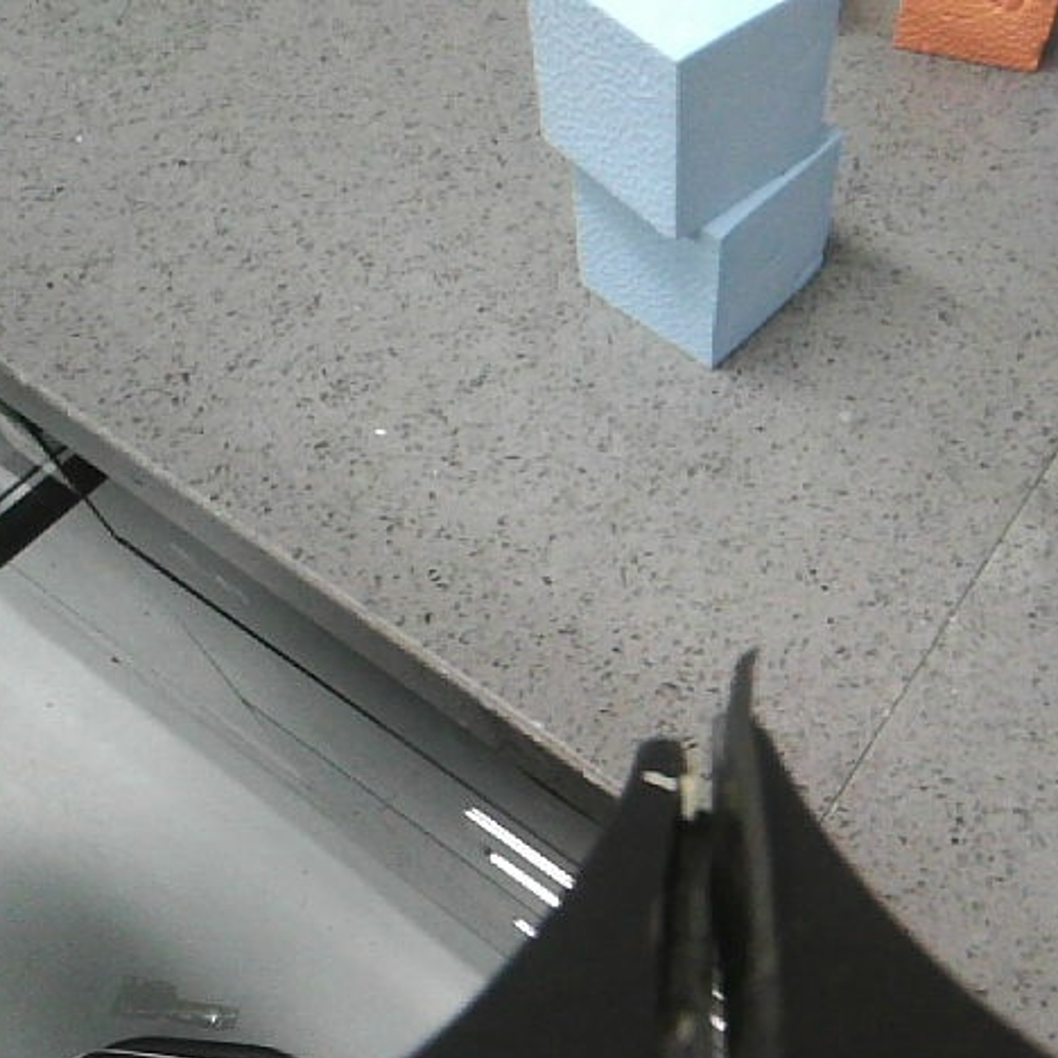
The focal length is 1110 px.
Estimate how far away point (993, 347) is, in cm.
37.7
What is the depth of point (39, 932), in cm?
108.2
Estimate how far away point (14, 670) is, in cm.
122.2
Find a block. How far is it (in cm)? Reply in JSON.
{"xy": [681, 102], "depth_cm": 27.7}
